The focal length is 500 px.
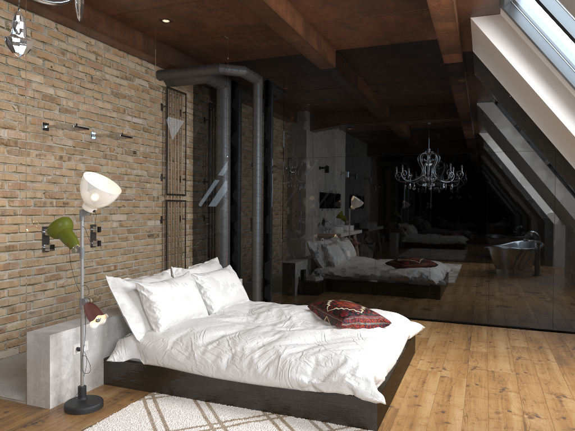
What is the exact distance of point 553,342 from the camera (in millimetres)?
5047

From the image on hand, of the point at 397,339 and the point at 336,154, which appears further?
the point at 336,154

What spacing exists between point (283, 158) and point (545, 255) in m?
3.36

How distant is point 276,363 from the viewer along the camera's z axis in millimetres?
3269

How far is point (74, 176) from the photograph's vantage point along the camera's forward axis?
12.3ft

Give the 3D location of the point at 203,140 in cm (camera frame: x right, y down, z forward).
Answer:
(-92, -82, 546)

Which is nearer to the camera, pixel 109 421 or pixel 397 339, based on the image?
pixel 109 421

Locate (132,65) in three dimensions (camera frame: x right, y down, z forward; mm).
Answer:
(-1351, -1307, 4349)

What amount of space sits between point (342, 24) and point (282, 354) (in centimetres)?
376

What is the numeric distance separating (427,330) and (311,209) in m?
2.10

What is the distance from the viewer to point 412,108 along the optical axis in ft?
19.8

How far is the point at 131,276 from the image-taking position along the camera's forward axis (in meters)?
4.37

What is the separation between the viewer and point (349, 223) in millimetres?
6348

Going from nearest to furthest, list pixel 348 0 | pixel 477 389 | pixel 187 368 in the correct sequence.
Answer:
1. pixel 187 368
2. pixel 477 389
3. pixel 348 0

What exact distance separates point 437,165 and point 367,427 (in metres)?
3.70

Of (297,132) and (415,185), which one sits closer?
(415,185)

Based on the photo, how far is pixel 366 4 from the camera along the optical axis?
4.93 m

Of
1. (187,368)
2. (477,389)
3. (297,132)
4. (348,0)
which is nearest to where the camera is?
(187,368)

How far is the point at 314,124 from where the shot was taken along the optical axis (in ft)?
21.3

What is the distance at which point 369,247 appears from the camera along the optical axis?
626 centimetres

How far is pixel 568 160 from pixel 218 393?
4.41m

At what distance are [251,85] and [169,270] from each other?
3.26m

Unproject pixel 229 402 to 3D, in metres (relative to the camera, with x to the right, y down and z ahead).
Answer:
(-0.39, 1.27, 3.38)
